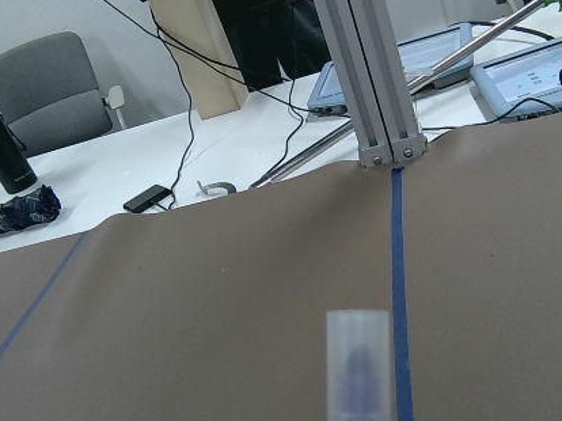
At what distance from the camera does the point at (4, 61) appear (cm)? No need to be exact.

255 cm

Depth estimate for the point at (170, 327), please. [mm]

555 mm

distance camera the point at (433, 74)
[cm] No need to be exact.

98 cm

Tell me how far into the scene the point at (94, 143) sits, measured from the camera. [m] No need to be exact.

1.49 m

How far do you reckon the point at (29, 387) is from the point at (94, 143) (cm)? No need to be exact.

101 cm

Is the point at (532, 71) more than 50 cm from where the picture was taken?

yes

